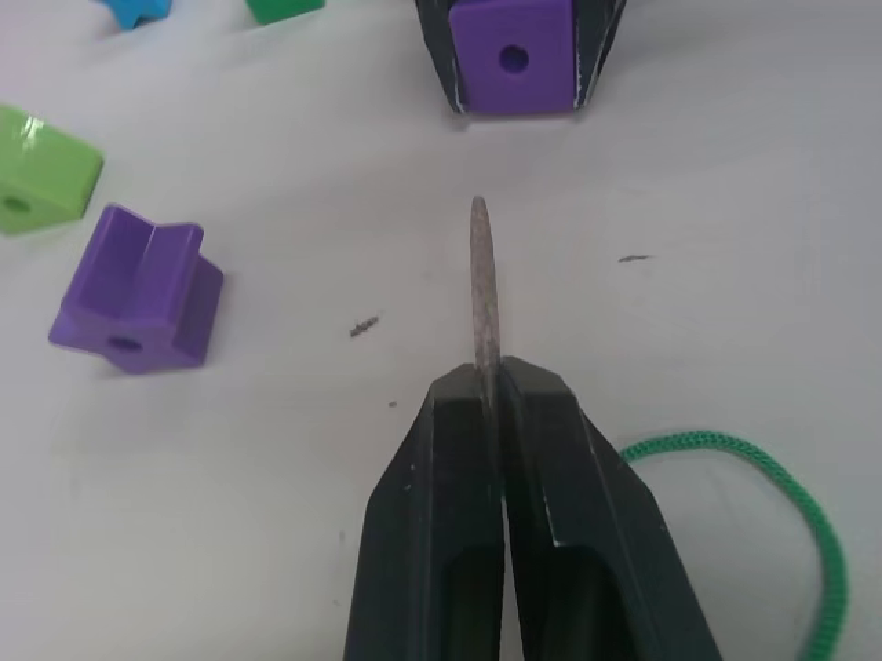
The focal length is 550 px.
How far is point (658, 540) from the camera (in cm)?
6.1
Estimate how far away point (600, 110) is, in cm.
14.3
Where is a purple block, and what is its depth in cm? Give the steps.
Position in the image: (139, 306)
Edges: (119, 367), (174, 225)
Size in the image = √((174 - 119)² + (367 - 225)²) = 152 px
Real size ≈ 3.7 cm
Distance = focal length · real size / size in the image = 550 · 3.7 / 152 = 13.4 cm
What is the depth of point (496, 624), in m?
0.061
